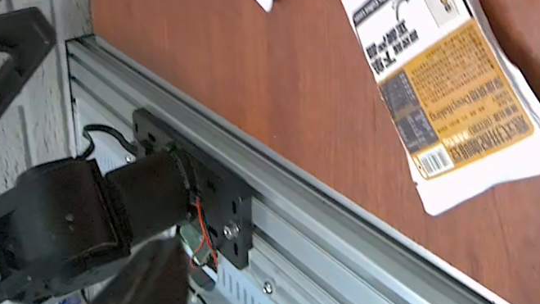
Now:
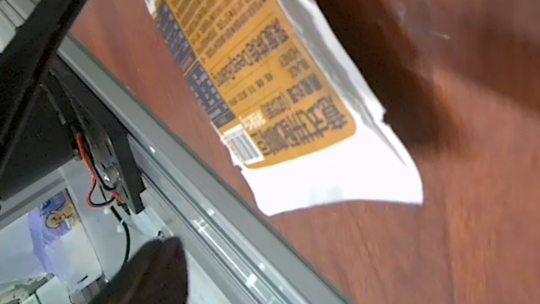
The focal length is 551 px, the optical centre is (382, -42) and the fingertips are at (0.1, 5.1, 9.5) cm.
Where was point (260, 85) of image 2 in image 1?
[472, 114]
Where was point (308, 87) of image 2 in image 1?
[509, 111]
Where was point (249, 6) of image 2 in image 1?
[480, 70]
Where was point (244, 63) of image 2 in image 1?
[464, 102]
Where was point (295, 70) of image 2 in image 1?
[503, 102]
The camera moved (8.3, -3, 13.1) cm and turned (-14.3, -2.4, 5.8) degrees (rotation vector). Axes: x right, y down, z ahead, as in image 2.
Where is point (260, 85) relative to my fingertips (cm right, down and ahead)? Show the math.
In image 1: (472, 114)
Lens distortion: small
Corrected for the turn = (472, 114) rotated by (14.3, 2.4, -5.8) degrees = (500, -37)
Disparity in x = 500 - 260 = 240 px
Pixels from centre = 500 - 382 = 118 px
Depth = (focal length · move right - pixels from centre · move ahead) / disparity = (551 · 8.3 - 118 · 13.1) / 240 = (4573.3 - 1545.8) / 240 = 3027.5 / 240 = 12.6 cm
Right of the camera ≈ -2.8 cm
Down from the camera ≈ 2.7 cm
Offset = (right, down, depth) - fingertips = (-2.8, 2.7, 12.6) - (0.1, 5.1, 9.5) = (-2.9, -2.4, 3.1) cm
If I closed now, would that point be between the fingertips? no
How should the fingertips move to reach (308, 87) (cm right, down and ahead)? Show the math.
In image 1: (509, 111)
Lens distortion: small
Corrected for the turn = (509, 111) rotated by (14.3, 2.4, -5.8) degrees = (537, -44)
Disparity in x = 537 - 308 = 229 px
Pixels from centre = 537 - 382 = 155 px
Depth = (focal length · move right - pixels from centre · move ahead) / disparity = (551 · 8.3 - 155 · 13.1) / 229 = (4573.3 - 2030.5) / 229 = 2542.8 / 229 = 11.1 cm
Right of the camera ≈ -1.5 cm
Down from the camera ≈ 2.4 cm
Offset = (right, down, depth) - fingertips = (-1.5, 2.4, 11.1) - (0.1, 5.1, 9.5) = (-1.6, -2.7, 1.6) cm
If I closed now, would that point be between the fingertips? no
